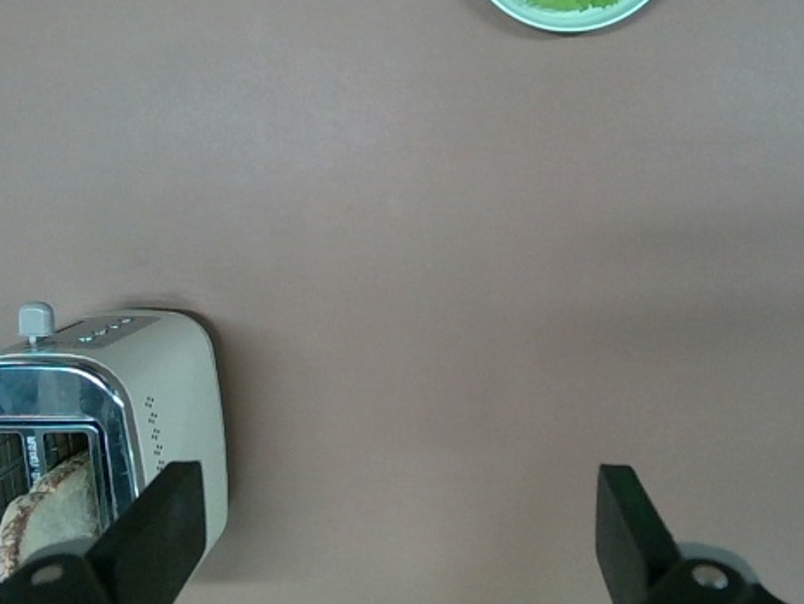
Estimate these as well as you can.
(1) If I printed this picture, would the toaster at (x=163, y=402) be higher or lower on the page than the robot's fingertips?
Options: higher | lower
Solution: higher
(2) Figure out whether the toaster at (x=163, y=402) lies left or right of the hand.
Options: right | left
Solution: left
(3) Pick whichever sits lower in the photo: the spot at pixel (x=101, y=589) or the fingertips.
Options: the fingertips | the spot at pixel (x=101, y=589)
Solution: the spot at pixel (x=101, y=589)
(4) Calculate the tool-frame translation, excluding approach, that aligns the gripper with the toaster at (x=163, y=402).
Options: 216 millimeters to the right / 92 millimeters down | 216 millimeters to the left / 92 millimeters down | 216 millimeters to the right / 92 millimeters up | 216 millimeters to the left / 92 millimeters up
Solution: 216 millimeters to the left / 92 millimeters down
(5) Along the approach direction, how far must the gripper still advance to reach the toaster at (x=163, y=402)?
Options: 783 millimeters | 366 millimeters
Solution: 366 millimeters
